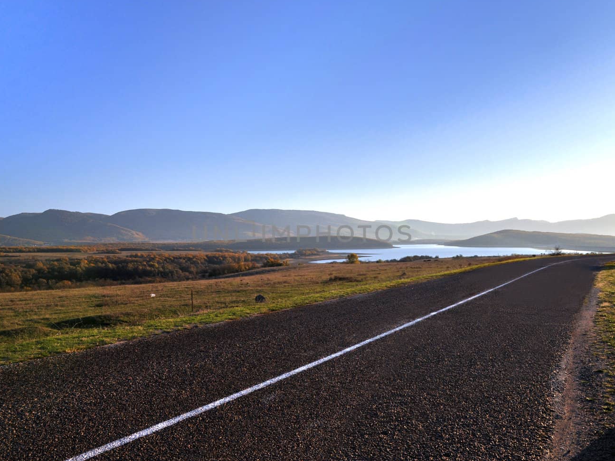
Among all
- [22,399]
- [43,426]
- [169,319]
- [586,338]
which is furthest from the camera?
[169,319]

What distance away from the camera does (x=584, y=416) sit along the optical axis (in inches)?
184

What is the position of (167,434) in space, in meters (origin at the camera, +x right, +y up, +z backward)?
(-1.50, -2.19, -3.92)

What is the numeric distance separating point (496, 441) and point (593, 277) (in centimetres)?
2458

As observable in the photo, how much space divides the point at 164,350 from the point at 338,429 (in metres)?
4.57

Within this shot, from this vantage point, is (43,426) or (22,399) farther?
(22,399)

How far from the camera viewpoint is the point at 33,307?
865 inches

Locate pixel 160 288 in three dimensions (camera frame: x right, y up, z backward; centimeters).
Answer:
(-1254, -500, -3130)

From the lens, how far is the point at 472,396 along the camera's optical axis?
5.16 m

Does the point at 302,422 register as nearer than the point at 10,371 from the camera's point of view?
Yes

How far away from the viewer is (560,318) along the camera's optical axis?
1086 cm

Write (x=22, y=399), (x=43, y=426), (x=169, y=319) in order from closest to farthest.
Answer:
1. (x=43, y=426)
2. (x=22, y=399)
3. (x=169, y=319)

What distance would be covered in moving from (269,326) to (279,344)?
1957mm

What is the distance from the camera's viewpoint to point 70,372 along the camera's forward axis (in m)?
5.99

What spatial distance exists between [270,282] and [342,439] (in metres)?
29.3

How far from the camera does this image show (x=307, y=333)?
8.71 meters

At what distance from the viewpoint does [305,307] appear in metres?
12.8

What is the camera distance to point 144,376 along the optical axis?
5.81 m

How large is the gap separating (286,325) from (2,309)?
21192 millimetres

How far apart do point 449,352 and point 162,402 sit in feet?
17.2

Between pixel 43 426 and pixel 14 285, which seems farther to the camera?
pixel 14 285

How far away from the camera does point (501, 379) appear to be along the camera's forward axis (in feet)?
19.2

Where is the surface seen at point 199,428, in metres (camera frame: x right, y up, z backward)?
(-1.20, -2.20, -4.05)
